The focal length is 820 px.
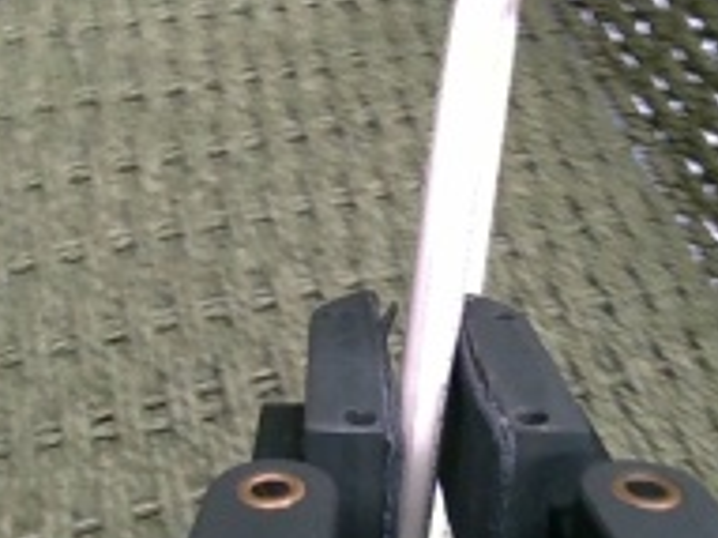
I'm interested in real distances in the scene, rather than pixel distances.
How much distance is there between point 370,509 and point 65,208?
17.1 cm

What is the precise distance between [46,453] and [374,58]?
0.161m

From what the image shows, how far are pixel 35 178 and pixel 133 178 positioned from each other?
0.088ft

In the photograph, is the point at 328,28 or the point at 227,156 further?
the point at 328,28

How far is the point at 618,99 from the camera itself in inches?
11.02

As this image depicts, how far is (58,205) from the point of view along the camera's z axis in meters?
0.223

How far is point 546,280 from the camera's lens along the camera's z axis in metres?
0.239

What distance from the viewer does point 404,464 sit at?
0.294 ft

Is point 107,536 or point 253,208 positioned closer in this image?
point 107,536

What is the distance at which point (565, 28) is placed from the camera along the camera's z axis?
29.6 cm

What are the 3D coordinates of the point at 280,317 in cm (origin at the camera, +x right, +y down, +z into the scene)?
(-2.1, 1.3, 21.6)

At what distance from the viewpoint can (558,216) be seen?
251mm

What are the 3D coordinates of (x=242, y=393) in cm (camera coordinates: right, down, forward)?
(-2.9, 3.1, 20.3)

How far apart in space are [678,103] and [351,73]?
101 millimetres

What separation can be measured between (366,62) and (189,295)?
10.3 centimetres

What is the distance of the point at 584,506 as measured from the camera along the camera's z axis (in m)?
0.070

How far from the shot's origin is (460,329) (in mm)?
98

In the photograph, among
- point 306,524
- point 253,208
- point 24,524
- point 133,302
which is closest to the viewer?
point 306,524

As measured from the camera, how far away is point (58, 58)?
0.250 metres

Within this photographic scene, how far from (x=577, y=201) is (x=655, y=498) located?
0.193 meters

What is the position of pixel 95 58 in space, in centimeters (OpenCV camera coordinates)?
(-8.1, -6.5, 25.2)

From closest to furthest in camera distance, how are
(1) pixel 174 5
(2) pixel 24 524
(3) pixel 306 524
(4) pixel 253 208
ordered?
(3) pixel 306 524 → (2) pixel 24 524 → (4) pixel 253 208 → (1) pixel 174 5
